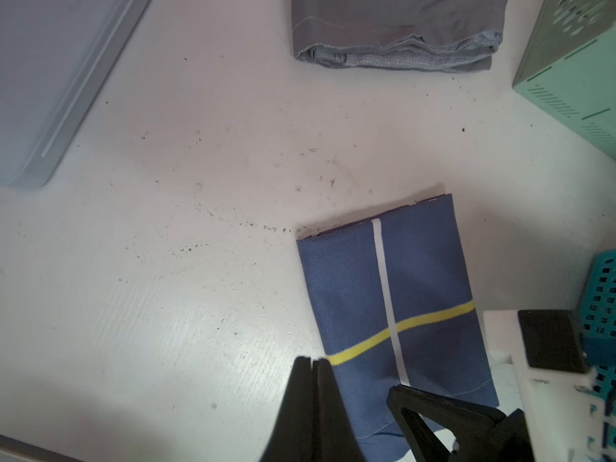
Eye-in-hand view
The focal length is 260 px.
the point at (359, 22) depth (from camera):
24 centimetres.
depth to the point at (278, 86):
24 centimetres.
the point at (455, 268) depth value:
26 centimetres.
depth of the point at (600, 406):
14 centimetres.
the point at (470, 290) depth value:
27 centimetres.
